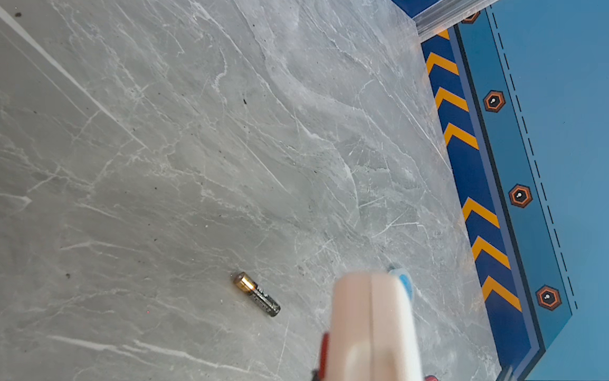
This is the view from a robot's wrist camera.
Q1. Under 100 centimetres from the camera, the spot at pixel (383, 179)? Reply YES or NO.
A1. YES

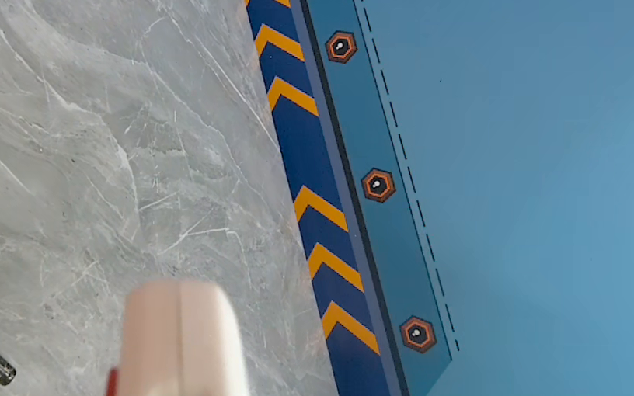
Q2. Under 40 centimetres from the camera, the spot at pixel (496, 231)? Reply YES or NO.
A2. NO

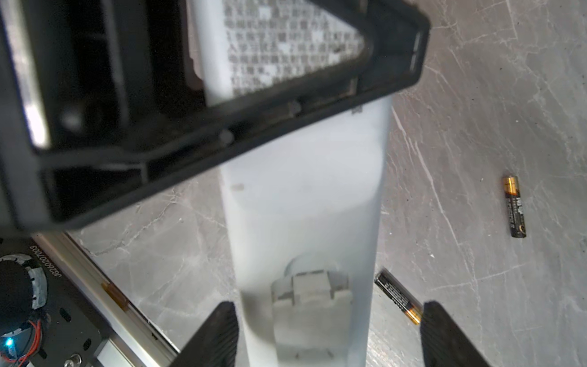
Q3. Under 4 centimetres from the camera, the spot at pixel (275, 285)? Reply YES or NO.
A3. NO

